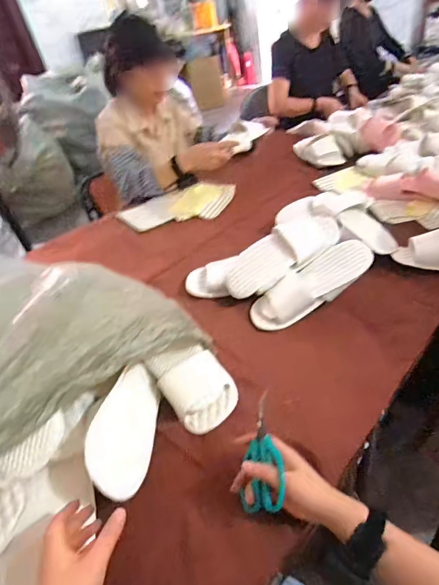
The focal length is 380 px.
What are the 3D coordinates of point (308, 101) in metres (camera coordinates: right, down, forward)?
(0.467, -0.974, 1.982)

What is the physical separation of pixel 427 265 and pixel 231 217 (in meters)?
0.539

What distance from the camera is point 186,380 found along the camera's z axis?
0.626 m

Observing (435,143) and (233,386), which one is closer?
(233,386)

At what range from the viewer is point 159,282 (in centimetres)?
94.6

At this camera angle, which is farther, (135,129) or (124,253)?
(135,129)

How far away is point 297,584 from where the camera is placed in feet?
2.053

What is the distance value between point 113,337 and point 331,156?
1.014 metres

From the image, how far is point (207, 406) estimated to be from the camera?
1.968 ft

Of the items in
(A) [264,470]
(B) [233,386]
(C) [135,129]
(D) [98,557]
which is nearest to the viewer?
(D) [98,557]

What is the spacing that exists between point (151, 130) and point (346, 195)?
80.5 cm

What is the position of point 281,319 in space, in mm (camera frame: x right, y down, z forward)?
(120, 51, 720)

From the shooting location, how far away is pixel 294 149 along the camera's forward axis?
1.351 metres

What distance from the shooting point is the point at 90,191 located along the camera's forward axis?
1.516 meters

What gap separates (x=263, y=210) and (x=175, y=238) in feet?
0.833

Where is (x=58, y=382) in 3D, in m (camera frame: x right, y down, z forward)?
(-0.202, 0.116, 0.515)

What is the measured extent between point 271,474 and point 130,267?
71.7cm

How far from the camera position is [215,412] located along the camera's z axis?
59.5cm

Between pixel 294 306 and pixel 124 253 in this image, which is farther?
pixel 124 253

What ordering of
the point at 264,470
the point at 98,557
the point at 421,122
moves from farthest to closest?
the point at 421,122, the point at 264,470, the point at 98,557

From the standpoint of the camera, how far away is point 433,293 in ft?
2.307

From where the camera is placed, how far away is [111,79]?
134.6 cm

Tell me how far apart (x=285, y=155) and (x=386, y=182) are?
0.410 m
